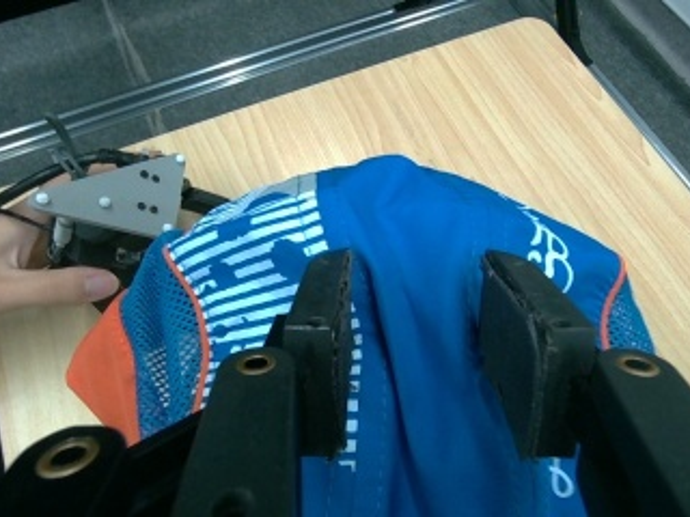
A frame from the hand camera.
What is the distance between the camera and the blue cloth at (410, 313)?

11.8 centimetres

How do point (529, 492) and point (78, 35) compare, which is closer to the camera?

point (529, 492)

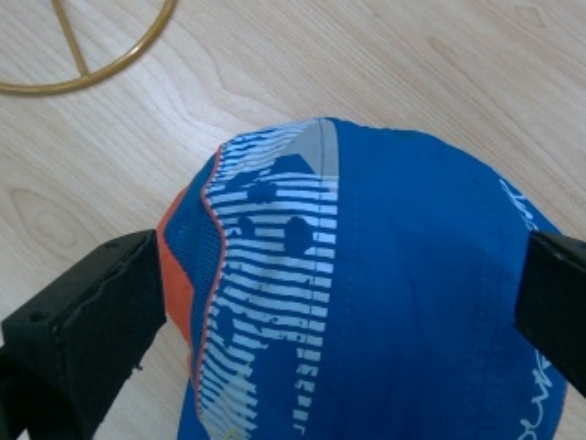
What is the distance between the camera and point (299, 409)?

11.3 centimetres

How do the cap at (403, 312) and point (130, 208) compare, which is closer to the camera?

the cap at (403, 312)

